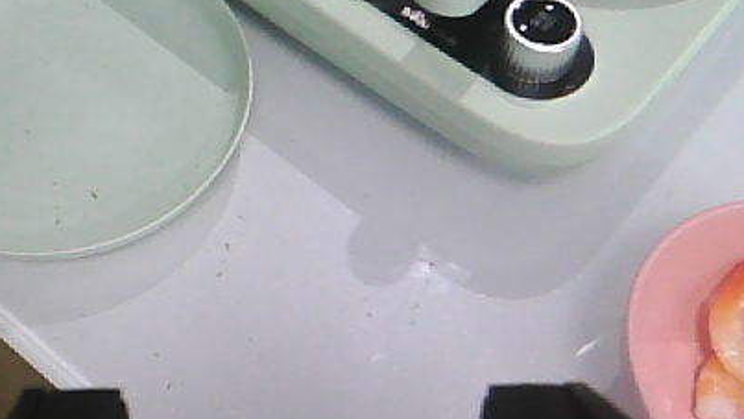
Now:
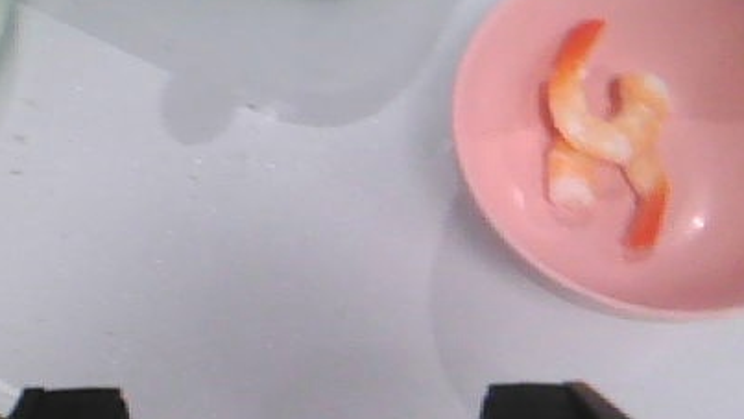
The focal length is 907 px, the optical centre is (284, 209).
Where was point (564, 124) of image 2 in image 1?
[720, 347]
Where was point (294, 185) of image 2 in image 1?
[456, 342]
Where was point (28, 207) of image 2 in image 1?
[220, 306]
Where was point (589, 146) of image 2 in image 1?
[741, 373]
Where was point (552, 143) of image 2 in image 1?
[705, 361]
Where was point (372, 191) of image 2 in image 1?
[526, 364]
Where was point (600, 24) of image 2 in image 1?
out of view
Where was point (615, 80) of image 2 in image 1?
out of view
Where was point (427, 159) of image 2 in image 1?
[581, 348]
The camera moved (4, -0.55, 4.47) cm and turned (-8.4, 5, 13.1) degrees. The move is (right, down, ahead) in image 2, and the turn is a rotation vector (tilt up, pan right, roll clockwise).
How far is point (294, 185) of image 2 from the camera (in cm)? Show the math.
Same point in image 1: (456, 342)
Lens distortion: small
Corrected for the turn = (456, 342) rotated by (8.4, -5, -13.1) degrees = (385, 176)
Shift in x = 385 - 294 = 91 px
Pixels from centre = 385 - 284 = 101 px
Depth = (focal length · move right - pixels from centre · move ahead) / shift = (907 · 4 - 101 · 4.47) / 91 = (3628 - 451.47) / 91 = 3176.53 / 91 = 34.9 cm
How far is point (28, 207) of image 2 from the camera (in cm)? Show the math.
Same point in image 1: (220, 306)
Lens distortion: small
Corrected for the turn = (220, 306) rotated by (8.4, -5, -13.1) degrees = (150, 195)
Shift in x = 150 - 28 = 122 px
Pixels from centre = 150 - 284 = -134 px
Depth = (focal length · move right - pixels from centre · move ahead) / shift = (907 · 4 - (-134) · 4.47) / 122 = (3628 - (-598.98)) / 122 = 4226.98 / 122 = 34.6 cm
